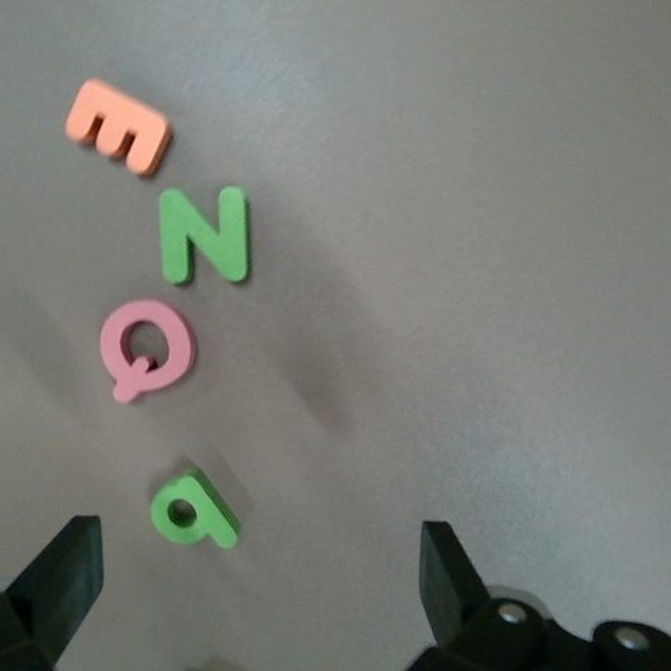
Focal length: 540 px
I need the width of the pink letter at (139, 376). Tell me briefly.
I'd put it at 0.034 m.
